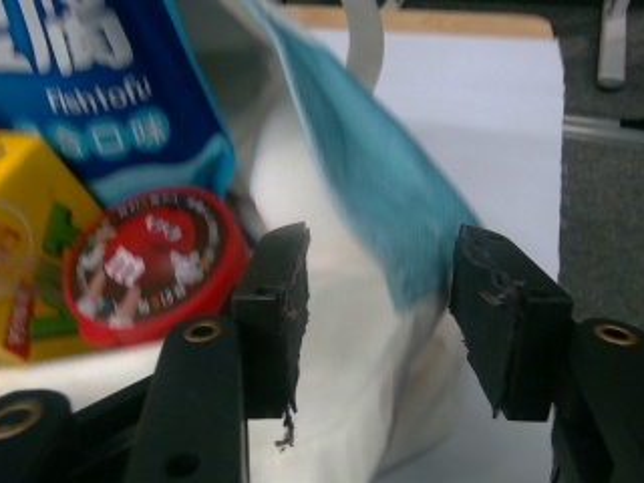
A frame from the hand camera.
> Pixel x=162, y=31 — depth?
Approximately 0.149 m.
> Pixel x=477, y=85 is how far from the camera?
Approximately 0.311 m.
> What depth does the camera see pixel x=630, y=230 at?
Approximately 0.934 m.
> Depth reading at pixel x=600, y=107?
Approximately 1.175 m.
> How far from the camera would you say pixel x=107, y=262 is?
Approximately 0.157 m.
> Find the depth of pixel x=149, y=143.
Approximately 0.170 m.
